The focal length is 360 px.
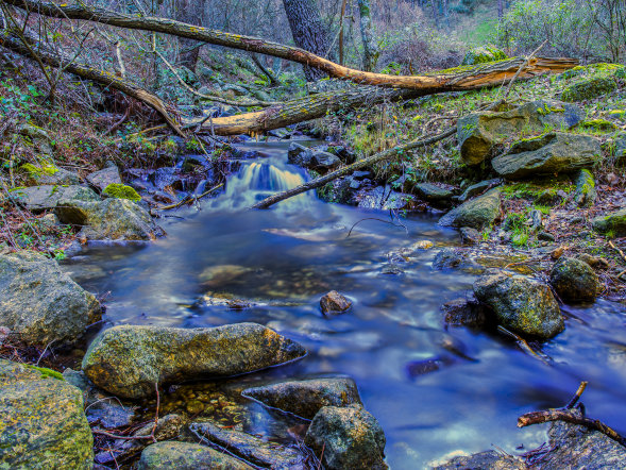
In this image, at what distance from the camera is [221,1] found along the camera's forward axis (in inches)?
724

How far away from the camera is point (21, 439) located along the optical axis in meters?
1.44

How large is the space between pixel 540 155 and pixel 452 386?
13.5 feet

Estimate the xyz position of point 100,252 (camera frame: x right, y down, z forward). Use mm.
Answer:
(-3105, 256, 5318)

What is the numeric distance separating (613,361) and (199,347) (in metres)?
3.08

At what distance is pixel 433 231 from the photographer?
5915 mm

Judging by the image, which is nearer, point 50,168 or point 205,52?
point 50,168

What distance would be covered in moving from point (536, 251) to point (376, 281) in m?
1.94

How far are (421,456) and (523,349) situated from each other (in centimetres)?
137

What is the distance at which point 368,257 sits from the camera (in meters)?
5.19

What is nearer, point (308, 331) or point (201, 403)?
point (201, 403)

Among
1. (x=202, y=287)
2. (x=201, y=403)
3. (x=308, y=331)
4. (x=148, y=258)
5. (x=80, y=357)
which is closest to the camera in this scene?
(x=201, y=403)

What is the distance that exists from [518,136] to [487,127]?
0.53 m

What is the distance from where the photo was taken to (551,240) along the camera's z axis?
4460 mm

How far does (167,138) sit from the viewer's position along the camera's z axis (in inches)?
334

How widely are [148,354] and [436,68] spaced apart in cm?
1416

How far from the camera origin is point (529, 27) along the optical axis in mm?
12323

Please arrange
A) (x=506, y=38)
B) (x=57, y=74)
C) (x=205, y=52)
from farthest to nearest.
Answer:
(x=205, y=52) > (x=506, y=38) > (x=57, y=74)

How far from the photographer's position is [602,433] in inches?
74.3

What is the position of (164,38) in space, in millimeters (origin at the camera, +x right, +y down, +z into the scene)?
(-4438, -5853, 10859)

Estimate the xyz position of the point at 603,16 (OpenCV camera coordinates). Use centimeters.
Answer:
(818, -616, 1024)

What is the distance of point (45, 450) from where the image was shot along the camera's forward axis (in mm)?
1464

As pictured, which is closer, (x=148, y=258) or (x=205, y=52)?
(x=148, y=258)
